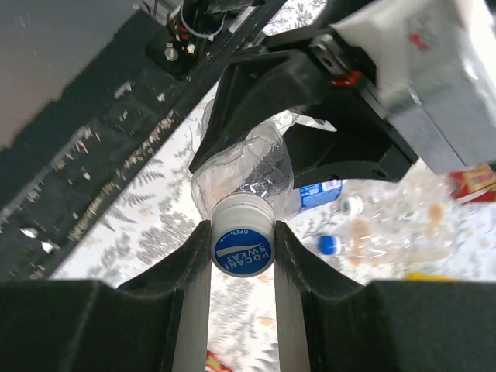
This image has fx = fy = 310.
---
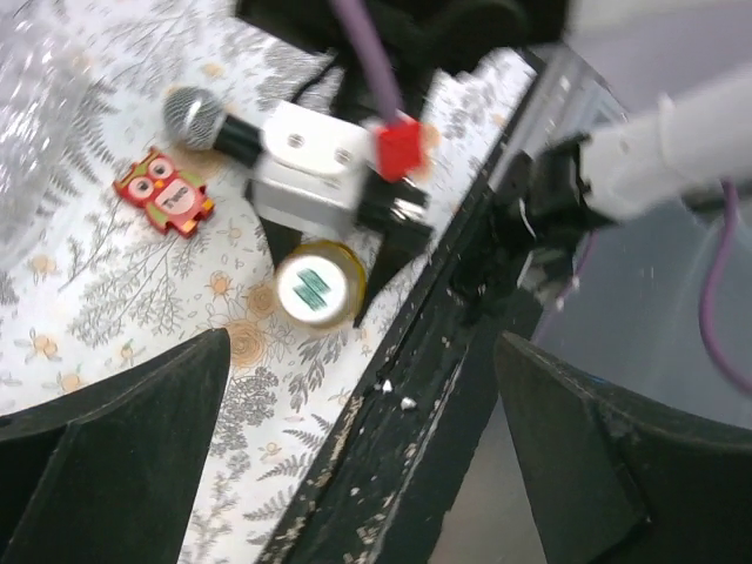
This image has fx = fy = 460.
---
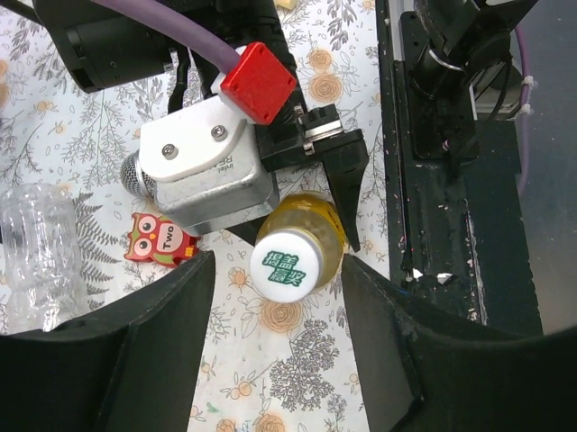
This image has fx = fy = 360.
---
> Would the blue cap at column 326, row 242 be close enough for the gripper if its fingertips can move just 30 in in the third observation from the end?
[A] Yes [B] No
[A] Yes
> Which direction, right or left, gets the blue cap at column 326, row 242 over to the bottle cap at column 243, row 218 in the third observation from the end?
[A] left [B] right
[A] left
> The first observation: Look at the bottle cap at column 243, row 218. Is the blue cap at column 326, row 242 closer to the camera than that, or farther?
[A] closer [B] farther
[B] farther
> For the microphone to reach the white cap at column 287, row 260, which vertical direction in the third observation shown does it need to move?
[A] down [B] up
[A] down
